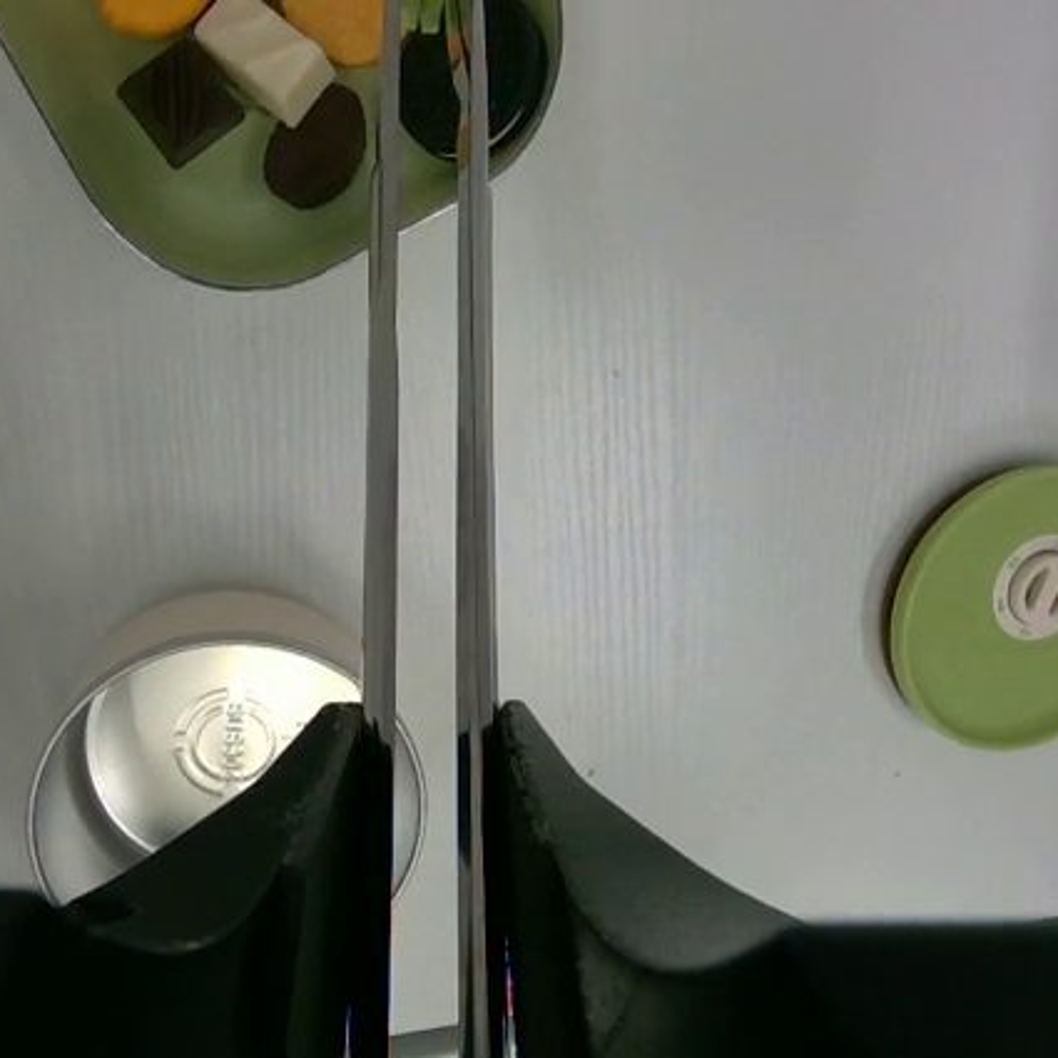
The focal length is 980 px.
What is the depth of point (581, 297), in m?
0.33
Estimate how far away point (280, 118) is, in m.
0.28
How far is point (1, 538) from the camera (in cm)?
31.3
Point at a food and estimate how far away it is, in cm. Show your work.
Pixel: (182, 100)
Edge pixels: (146, 129), (221, 72)
Size in the image = √((221 - 146)² + (129 - 72)²) = 94 px
True size ≈ 2.7 cm
Depth = focal length · true size / size in the image = 980 · 2.7 / 94 = 28.1 cm
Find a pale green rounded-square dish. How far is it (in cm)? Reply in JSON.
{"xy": [210, 222], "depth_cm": 28.1}
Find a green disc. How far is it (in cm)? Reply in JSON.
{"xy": [1029, 596], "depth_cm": 37.9}
